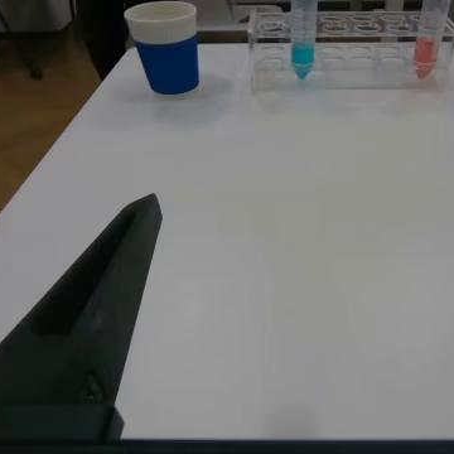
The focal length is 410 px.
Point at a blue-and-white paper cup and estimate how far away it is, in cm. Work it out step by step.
Position in the image: (164, 64)
Endpoints: (136, 49), (196, 46)
Apparent size = sqrt((196 - 136)^2 + (49 - 46)^2) = 60 px
Physical size ≈ 6.4 cm
Distance from the camera = focal length * physical size / apparent size = 410 * 6.4 / 60 = 43.7 cm
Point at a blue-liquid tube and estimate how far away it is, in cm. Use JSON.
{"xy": [299, 19], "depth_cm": 44.7}
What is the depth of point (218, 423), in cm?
21.8
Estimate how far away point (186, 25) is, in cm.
43.1
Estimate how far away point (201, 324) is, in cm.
26.2
